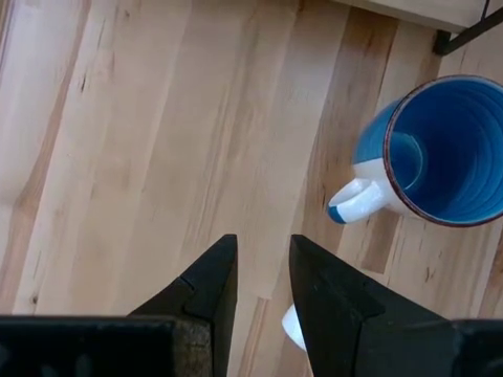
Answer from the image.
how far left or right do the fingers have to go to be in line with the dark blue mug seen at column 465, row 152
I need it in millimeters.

It's 150 mm to the right.

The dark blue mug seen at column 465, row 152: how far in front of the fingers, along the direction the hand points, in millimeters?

Around 135 mm to go.

